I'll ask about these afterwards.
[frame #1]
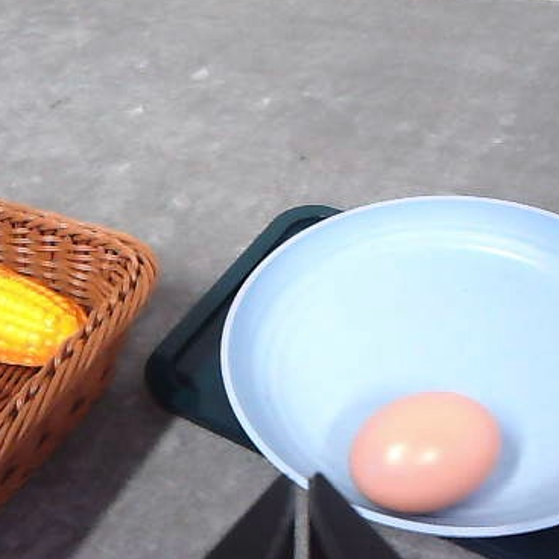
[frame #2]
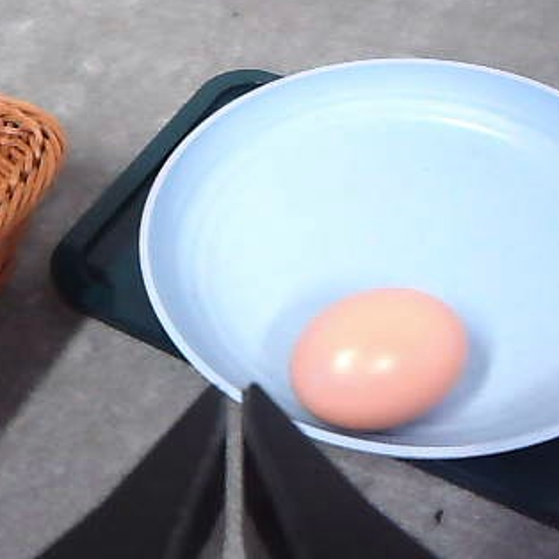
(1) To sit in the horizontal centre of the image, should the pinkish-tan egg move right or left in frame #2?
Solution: left
